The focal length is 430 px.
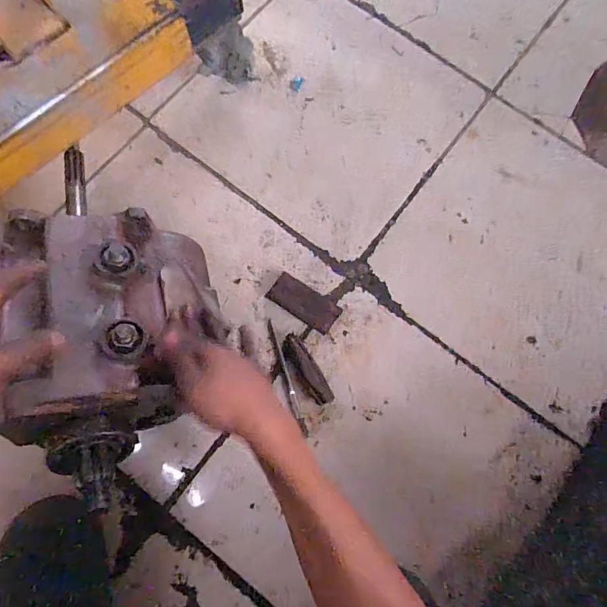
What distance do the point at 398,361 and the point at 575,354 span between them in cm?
24.6

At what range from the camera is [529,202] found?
2.165ft

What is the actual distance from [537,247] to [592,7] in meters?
0.444

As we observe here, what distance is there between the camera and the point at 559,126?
2.275 feet

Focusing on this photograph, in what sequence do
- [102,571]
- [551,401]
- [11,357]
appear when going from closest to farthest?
1. [11,357]
2. [102,571]
3. [551,401]

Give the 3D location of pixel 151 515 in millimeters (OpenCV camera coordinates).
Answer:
(-195, 273, 549)

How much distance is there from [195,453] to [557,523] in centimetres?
47.1

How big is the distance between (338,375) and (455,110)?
1.544ft

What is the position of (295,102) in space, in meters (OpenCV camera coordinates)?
(-0.013, -0.325, 0.691)

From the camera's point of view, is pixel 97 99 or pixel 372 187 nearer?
pixel 97 99

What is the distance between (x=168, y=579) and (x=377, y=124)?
2.336ft

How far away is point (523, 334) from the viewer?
1.994 ft

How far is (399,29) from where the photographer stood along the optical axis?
2.395 ft

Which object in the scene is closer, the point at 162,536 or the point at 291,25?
the point at 162,536

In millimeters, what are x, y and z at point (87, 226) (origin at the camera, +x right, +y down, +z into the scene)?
(-217, -78, 429)

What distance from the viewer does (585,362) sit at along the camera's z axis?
0.593 metres

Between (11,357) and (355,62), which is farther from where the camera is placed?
(355,62)

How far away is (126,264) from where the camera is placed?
1.338 ft

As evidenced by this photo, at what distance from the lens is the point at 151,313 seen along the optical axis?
1.388ft

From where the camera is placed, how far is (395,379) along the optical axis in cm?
59.0

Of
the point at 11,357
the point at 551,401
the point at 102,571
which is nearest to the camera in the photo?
the point at 11,357

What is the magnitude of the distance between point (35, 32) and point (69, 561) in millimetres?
644

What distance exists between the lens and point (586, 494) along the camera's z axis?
559 millimetres
